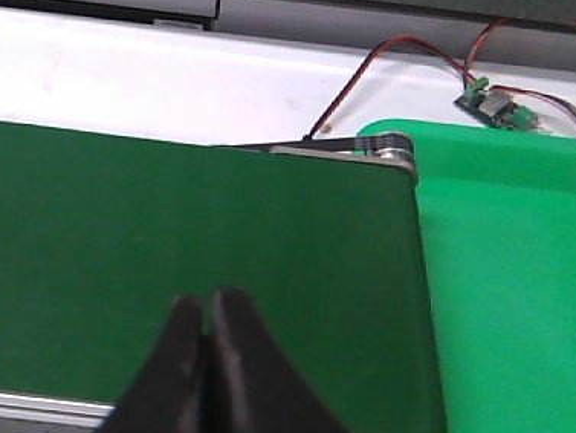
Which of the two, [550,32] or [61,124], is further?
[550,32]

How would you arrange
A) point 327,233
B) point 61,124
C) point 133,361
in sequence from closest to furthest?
point 133,361, point 327,233, point 61,124

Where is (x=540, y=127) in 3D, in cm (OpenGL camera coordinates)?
(17.1, 6.2, -53.0)

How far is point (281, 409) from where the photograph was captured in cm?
8.2

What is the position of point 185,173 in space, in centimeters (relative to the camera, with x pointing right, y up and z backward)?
(-5.3, 2.2, -38.2)

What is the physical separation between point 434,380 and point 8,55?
1.189 ft

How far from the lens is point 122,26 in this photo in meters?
0.547

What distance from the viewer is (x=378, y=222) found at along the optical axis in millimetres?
379

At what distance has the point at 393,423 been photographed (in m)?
0.316

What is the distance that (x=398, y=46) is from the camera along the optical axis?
565mm

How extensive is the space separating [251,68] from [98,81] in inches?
4.36

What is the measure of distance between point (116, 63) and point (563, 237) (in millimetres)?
313

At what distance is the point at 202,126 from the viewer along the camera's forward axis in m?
0.493

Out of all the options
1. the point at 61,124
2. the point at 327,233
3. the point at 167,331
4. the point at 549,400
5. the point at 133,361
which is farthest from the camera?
the point at 61,124

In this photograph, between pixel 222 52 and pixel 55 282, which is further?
pixel 222 52

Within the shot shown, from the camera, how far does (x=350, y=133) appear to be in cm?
50.9

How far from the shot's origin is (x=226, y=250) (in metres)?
0.357

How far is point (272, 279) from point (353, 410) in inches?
2.68

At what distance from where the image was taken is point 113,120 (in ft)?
1.589

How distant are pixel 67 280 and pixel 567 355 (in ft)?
0.862

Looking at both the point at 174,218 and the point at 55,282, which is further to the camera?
the point at 174,218

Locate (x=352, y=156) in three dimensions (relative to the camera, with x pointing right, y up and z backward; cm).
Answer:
(3.4, 3.2, -40.6)

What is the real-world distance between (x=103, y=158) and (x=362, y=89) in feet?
0.746
